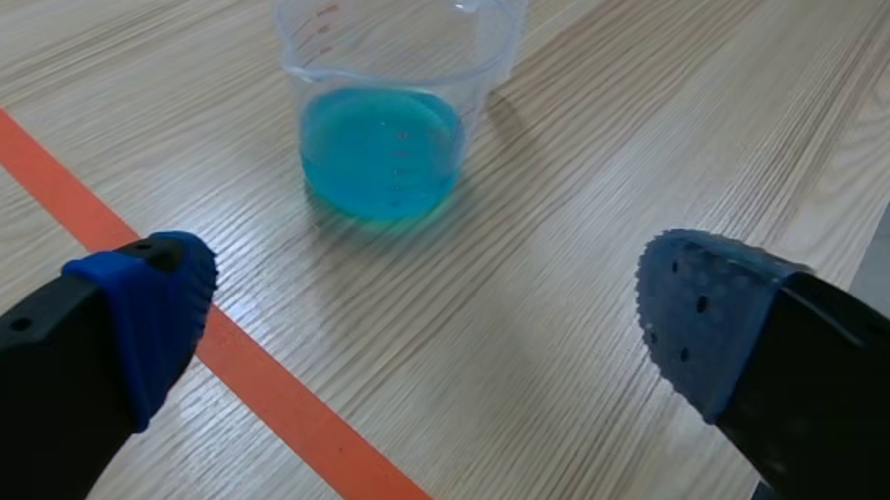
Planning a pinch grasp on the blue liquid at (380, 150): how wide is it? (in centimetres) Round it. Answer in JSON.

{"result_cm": 7}

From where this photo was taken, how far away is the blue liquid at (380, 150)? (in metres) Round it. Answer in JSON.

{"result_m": 0.26}

